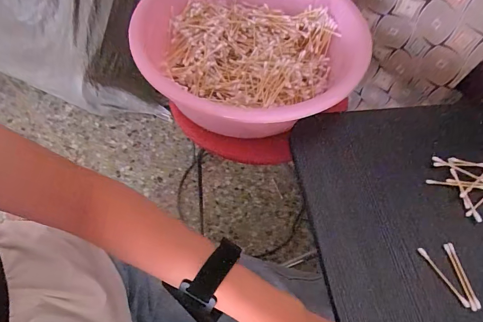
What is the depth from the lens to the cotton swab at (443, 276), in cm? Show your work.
Edges: (417, 248), (469, 308)
Physical size across the line of sight ≈ 8.4 cm
Size in pixels = √((469 - 417)² + (308 - 248)²) = 79 px
Focal length ≈ 330 px
Distance from the camera = focal length × physical size / size in pixels = 330 × 8.4 / 79 = 35.1 cm
